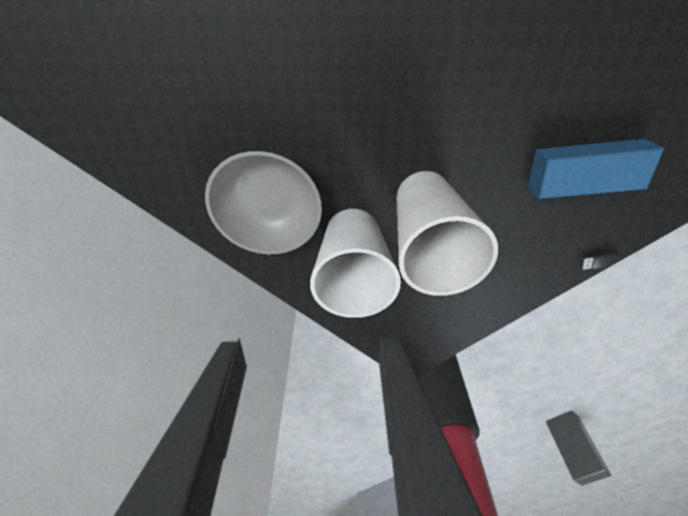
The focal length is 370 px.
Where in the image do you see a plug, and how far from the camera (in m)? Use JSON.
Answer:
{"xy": [600, 260], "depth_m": 0.379}

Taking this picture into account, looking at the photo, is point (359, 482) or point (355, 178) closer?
point (355, 178)

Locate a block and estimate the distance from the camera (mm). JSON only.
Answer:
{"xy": [593, 168], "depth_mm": 301}

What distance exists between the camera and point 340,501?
227.3 centimetres

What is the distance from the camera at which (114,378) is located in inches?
21.32

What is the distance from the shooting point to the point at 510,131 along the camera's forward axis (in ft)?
1.010

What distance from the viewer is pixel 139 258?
700 mm

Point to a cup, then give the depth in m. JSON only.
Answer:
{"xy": [354, 272], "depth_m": 0.355}

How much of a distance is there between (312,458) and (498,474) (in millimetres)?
1060

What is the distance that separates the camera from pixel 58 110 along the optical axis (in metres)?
0.296

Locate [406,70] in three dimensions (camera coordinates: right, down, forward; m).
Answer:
(0.048, -0.144, 0.280)

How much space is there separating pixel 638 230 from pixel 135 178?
487mm

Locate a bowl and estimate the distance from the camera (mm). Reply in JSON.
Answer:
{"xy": [262, 202], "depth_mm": 342}

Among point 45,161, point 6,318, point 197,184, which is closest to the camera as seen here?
point 197,184

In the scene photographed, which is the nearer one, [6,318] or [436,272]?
[436,272]

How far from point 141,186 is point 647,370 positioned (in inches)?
76.29

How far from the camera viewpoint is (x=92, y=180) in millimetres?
733

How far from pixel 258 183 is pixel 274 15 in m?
0.129

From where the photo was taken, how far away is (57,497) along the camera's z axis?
0.422m

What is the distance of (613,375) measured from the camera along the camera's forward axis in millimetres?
1535

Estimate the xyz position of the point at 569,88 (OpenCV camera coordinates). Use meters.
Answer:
(0.178, -0.134, 0.288)
